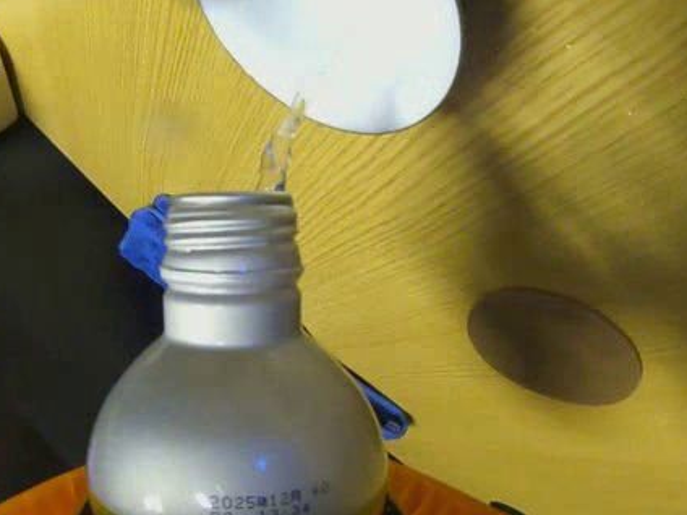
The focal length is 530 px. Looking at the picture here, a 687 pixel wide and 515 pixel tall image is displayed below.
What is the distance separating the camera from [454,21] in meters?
0.095

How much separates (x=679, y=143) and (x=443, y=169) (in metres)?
0.096

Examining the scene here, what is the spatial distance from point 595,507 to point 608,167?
0.402m

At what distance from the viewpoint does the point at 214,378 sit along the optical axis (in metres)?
0.082

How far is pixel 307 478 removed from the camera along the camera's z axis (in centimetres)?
7.8

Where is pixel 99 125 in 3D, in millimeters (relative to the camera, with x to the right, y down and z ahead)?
(-204, -128, 390)

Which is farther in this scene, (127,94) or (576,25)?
(127,94)

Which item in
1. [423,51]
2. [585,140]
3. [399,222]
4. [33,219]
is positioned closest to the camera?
[423,51]

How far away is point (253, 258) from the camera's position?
0.278 feet

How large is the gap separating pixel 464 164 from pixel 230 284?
0.132 m

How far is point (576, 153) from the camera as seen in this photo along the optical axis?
0.152 metres

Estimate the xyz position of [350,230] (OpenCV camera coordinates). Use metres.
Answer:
(0.004, -0.017, 0.285)

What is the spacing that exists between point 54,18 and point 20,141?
0.889 feet

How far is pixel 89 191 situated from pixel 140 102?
0.284 m

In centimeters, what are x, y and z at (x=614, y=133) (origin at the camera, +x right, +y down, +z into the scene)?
(8.3, -3.9, 13.7)

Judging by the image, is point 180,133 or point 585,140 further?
point 180,133

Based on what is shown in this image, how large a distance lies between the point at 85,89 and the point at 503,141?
331mm

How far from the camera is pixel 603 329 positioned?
0.691 ft

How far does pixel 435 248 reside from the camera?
24.7 centimetres

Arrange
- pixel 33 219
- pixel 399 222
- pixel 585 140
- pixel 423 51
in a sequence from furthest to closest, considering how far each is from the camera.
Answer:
pixel 33 219 > pixel 399 222 > pixel 585 140 > pixel 423 51

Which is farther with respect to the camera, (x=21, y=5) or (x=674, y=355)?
(x=21, y=5)

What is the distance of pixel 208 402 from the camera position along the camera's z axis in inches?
3.14

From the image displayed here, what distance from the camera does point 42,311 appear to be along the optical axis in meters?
0.492
